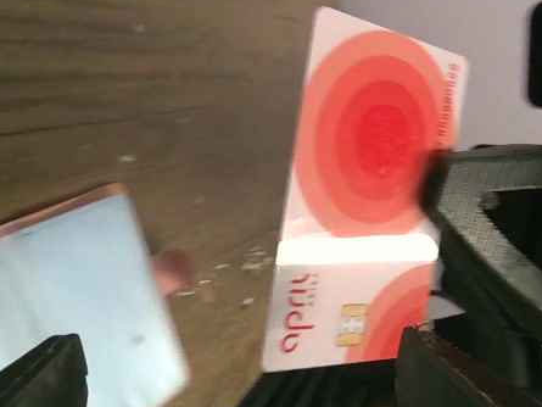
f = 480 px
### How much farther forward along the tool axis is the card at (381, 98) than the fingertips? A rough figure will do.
Close to 4 cm.

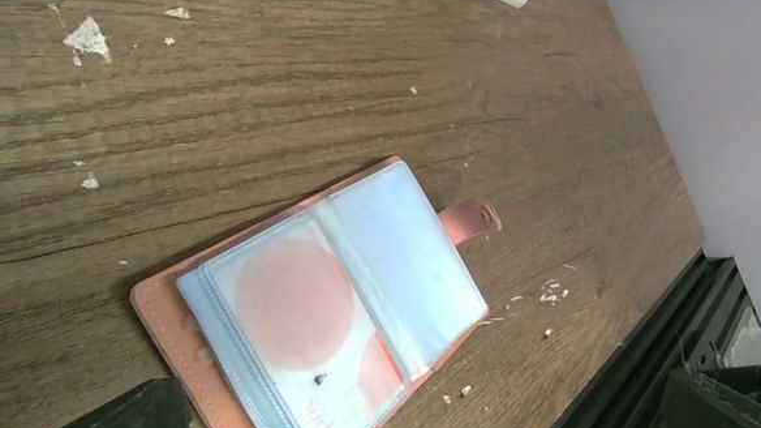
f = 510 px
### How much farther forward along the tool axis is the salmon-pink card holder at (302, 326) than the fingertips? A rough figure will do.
Close to 10 cm.

